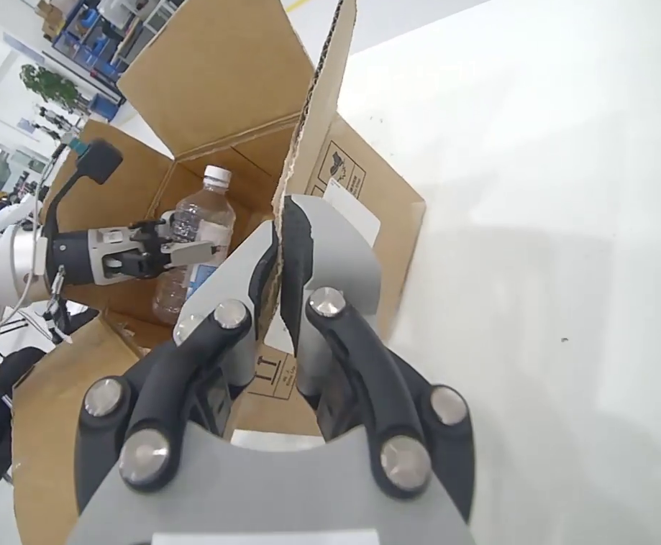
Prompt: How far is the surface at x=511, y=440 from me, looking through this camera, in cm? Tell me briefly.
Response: In camera coordinates, the surface at x=511, y=440 has a depth of 25.6 centimeters.

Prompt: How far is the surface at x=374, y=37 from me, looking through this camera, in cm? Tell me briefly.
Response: In camera coordinates, the surface at x=374, y=37 has a depth of 158.1 centimeters.

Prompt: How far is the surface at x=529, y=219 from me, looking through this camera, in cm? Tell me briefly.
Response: In camera coordinates, the surface at x=529, y=219 has a depth of 30.2 centimeters.

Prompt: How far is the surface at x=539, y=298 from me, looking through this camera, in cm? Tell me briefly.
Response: In camera coordinates, the surface at x=539, y=298 has a depth of 27.8 centimeters.

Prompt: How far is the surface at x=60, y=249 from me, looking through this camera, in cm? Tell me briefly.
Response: In camera coordinates, the surface at x=60, y=249 has a depth of 29.1 centimeters.

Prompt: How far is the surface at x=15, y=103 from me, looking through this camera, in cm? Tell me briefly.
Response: In camera coordinates, the surface at x=15, y=103 has a depth of 493.5 centimeters.

